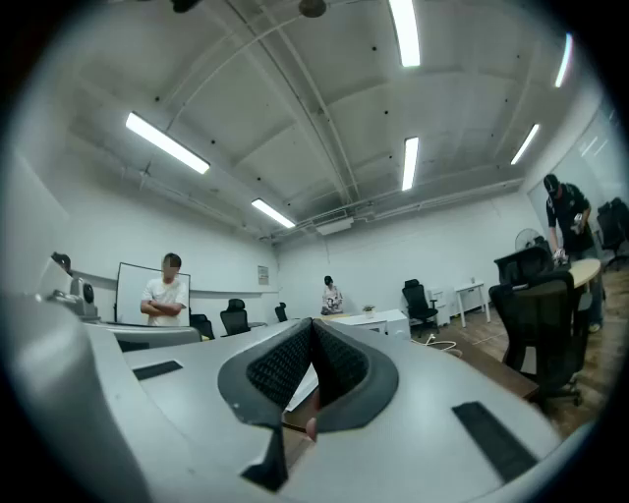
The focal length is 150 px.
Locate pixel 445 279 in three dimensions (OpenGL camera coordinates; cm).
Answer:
(307.7, -71.2, -279.7)

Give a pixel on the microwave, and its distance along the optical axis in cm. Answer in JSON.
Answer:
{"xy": [379, 323], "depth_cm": 68.6}

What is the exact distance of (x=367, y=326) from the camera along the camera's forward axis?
2.312 ft

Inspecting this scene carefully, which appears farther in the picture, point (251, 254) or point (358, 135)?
point (251, 254)

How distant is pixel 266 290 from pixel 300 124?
4.111 meters

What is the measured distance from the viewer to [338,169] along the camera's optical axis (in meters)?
2.650

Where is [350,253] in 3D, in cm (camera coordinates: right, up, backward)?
(97.8, -12.8, -402.9)

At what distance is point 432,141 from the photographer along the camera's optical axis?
224.1 cm

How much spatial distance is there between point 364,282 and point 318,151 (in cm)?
313.3

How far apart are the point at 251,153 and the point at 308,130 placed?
0.982 metres

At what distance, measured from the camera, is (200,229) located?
2.772 m

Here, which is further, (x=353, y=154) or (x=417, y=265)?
(x=417, y=265)

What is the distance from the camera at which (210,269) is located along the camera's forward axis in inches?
111.07

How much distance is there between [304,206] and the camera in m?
3.864

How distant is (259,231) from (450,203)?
5233 millimetres

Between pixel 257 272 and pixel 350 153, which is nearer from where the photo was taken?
pixel 350 153

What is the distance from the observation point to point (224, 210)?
2952mm

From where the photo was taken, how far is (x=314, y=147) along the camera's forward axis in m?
2.161
